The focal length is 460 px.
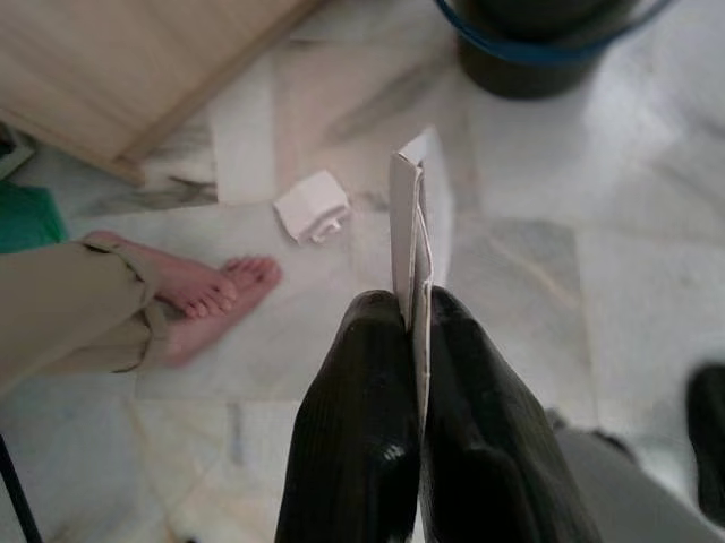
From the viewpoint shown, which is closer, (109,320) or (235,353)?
(109,320)

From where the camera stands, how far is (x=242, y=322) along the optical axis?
0.725 meters

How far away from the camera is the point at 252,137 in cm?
77.5

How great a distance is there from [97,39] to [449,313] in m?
0.626

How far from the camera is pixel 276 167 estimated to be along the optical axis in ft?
2.469

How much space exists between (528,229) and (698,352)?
0.263 m

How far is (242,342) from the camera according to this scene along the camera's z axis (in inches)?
28.41

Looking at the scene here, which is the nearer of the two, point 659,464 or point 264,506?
point 659,464

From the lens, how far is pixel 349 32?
79.3cm

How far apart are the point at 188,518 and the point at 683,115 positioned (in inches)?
37.31

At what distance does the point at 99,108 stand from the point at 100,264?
0.273 meters

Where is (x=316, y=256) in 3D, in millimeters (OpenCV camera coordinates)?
(-76, -26, 712)

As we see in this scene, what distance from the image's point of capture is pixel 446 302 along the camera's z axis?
0.248 ft

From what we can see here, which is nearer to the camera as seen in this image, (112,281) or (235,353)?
(112,281)

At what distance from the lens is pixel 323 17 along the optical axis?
80.7 centimetres

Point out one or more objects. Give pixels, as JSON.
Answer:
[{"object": "white card", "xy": [407, 216]}]

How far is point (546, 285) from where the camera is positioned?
63.2cm

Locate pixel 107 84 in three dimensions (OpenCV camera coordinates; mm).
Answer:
(-333, -244, 586)
